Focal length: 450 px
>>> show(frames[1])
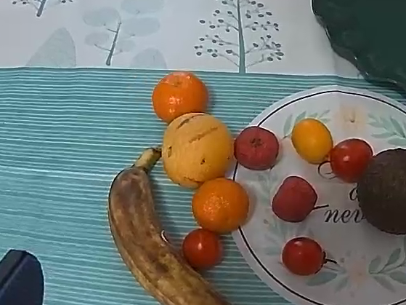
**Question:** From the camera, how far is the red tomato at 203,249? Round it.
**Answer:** The depth is 0.29 metres.

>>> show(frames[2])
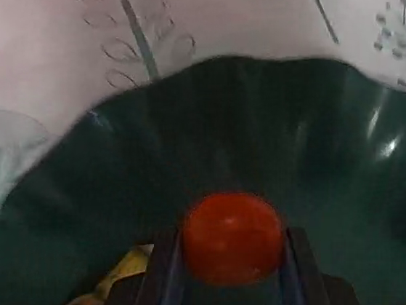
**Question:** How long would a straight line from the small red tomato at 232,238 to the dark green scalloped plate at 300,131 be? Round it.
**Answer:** Roughly 0.08 metres in a straight line.

